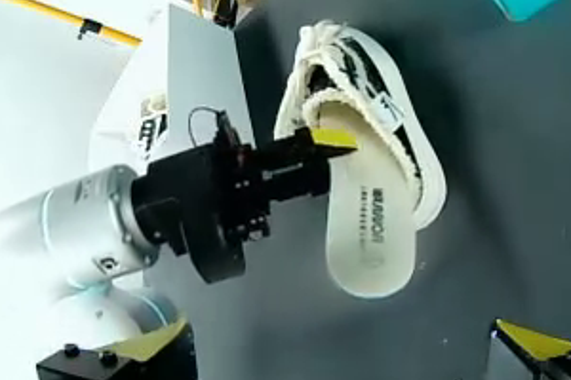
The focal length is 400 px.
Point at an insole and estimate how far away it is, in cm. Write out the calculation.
Position in the image: (372, 232)
Endpoints: (329, 201), (409, 198)
Apparent size = sqrt((409 - 329)^2 + (201 - 198)^2) = 80 px
Real size: about 6.3 cm
Depth = focal length * real size / apparent size = 400 * 6.3 / 80 = 31.5 cm
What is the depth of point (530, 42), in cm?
31.9
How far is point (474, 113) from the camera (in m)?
0.347
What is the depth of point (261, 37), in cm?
60.3
